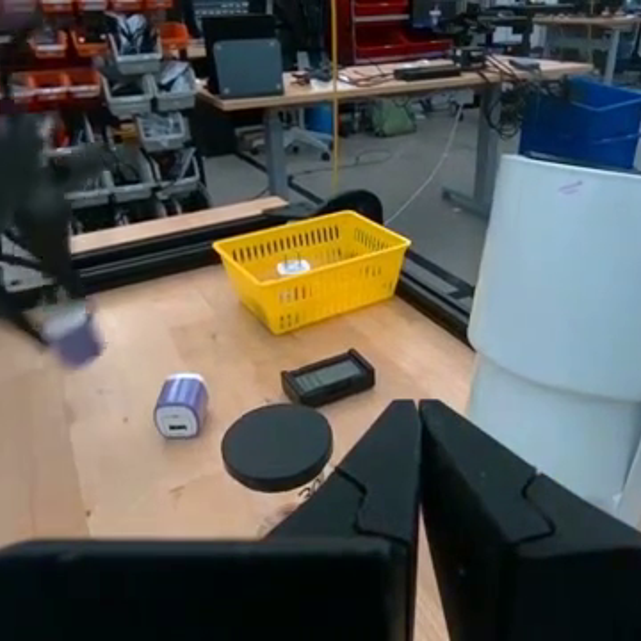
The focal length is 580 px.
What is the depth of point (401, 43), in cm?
339.2
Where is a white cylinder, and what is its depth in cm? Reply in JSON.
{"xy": [608, 239], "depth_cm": 22.9}
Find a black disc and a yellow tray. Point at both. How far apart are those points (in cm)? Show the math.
Black disc: pixel (278, 438), depth ≈ 24.5 cm
Yellow tray: pixel (255, 255), depth ≈ 57.0 cm
Difference in the image plane ≈ 13.3 cm
Depth difference = 57.0 - 24.5 = 32.5 cm
Total distance = √(difference in the image plane² + depth difference²) = √(13.3² + 32.5²) = 35.1 cm
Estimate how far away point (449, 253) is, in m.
2.473
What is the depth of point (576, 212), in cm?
23.1
